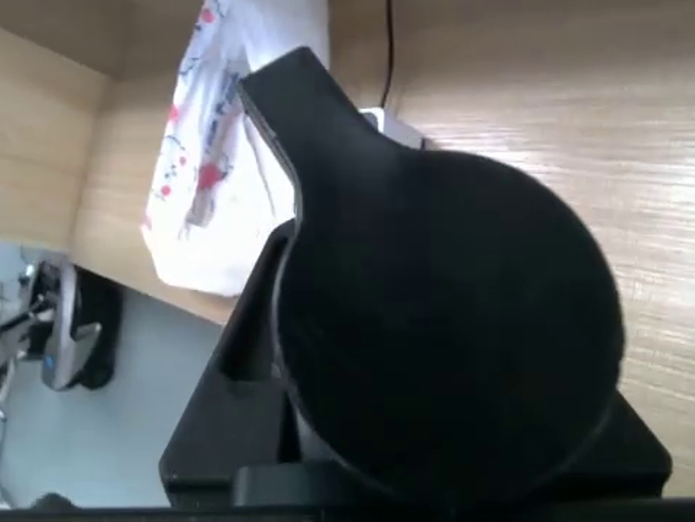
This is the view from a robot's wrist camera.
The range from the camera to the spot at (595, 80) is 0.344m.
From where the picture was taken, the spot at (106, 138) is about 0.802m away.
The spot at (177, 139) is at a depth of 0.561m.
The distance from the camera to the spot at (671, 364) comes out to 0.293m.
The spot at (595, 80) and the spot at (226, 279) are 0.364m apart.
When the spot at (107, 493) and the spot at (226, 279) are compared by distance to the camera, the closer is the spot at (226, 279).
